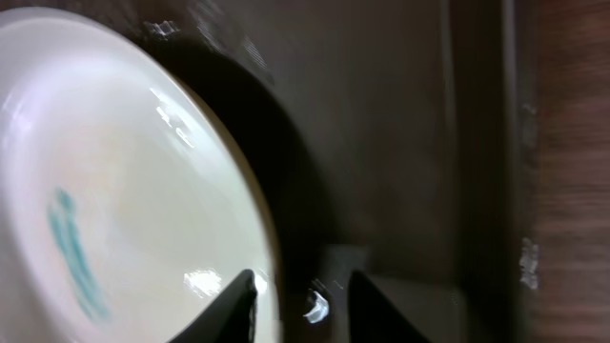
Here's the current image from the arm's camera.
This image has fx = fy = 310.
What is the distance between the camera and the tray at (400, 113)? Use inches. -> About 3.7 in.
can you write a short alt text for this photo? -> a blurry close-up of a pale round dish on a dark surface, with black gripper tips at the bottom edge.
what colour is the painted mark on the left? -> teal or blue-green
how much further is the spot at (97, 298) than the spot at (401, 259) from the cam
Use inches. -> About 2.1 in.
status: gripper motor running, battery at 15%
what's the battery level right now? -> 15%
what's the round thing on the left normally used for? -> it looks like a plate or dish, which is normally used for holding or serving food.
